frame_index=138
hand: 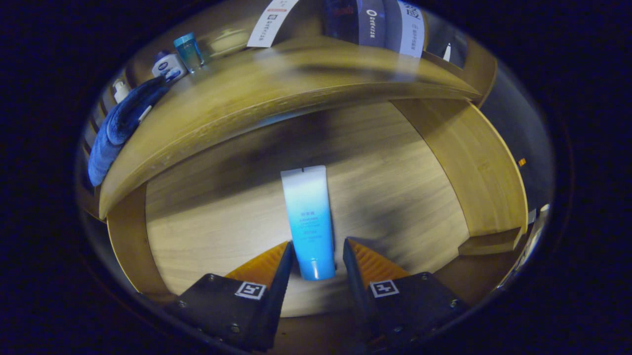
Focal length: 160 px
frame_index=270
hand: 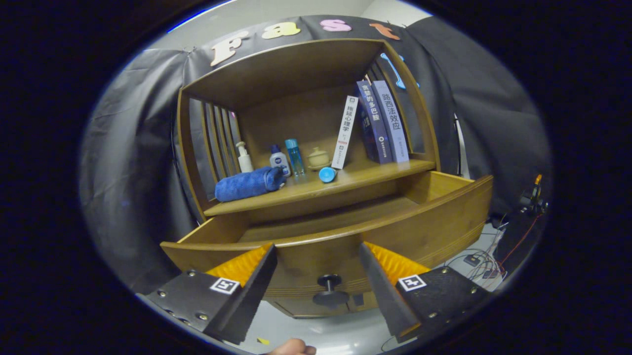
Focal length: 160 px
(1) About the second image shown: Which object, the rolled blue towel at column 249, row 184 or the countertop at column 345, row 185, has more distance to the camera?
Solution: rolled blue towel
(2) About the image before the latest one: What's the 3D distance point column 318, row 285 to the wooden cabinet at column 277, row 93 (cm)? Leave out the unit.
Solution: 19.3
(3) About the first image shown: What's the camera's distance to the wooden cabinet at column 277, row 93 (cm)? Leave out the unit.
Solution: 6.8
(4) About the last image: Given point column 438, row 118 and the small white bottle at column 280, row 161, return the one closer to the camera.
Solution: small white bottle at column 280, row 161
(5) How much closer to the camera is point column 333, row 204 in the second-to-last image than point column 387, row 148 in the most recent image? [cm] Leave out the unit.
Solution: 21.4
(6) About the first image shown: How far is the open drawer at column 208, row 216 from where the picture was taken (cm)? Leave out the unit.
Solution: 16.7
